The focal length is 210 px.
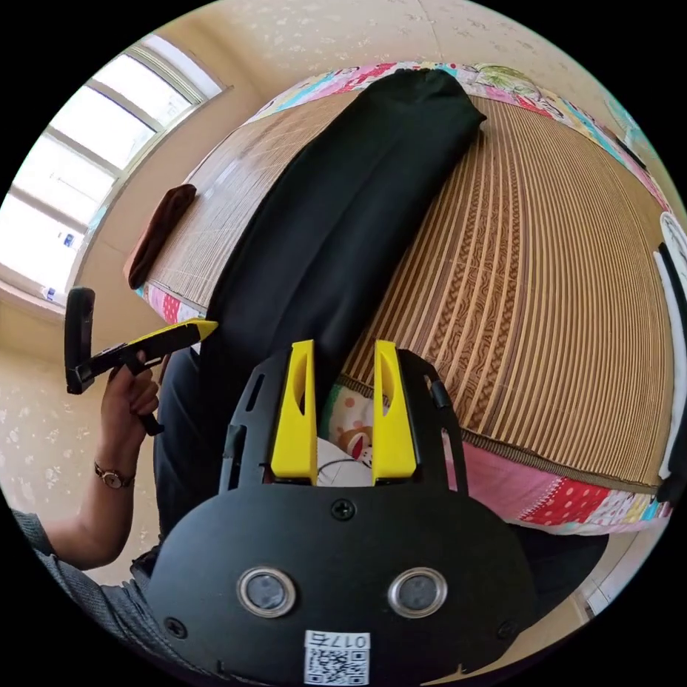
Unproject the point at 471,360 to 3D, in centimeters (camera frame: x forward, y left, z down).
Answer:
(13.9, -9.7, 1.3)

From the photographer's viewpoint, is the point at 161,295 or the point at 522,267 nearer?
the point at 522,267

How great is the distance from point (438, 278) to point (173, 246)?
24.67 inches

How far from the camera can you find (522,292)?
132mm

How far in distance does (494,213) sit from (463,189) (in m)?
0.05

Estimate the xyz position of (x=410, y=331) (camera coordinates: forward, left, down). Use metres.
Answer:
(0.165, -0.055, -0.010)

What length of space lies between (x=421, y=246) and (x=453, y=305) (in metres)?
0.07

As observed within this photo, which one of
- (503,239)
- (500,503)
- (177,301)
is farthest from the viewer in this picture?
(177,301)

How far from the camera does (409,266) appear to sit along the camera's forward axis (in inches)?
7.07

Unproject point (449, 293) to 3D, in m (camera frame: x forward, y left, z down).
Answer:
(0.158, -0.089, -0.042)

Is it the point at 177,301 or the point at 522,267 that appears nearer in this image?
the point at 522,267

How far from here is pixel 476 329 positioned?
142 mm

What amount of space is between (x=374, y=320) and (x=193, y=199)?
748 mm

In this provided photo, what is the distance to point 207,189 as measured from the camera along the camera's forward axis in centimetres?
44.9

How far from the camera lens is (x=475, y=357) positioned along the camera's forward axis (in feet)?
0.45

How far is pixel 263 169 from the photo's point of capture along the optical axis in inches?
13.52

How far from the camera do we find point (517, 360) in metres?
0.12

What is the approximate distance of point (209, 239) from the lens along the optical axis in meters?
0.33

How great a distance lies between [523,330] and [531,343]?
12mm

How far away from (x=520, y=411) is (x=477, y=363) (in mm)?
51

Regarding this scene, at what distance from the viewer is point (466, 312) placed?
0.15 metres

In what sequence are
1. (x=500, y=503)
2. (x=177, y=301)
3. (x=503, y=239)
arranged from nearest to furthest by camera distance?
(x=500, y=503) < (x=503, y=239) < (x=177, y=301)

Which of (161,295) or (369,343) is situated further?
(161,295)
